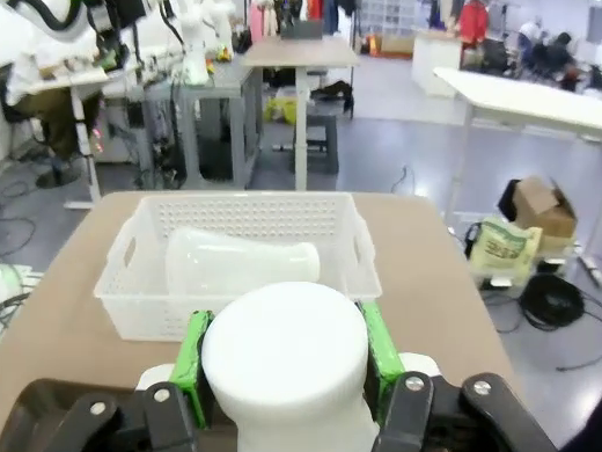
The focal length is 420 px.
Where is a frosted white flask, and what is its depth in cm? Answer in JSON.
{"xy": [286, 347], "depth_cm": 12.4}
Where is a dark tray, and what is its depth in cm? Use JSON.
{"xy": [44, 402], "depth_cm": 34.4}
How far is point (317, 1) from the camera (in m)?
3.343
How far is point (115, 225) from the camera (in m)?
0.644
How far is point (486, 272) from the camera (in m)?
1.717
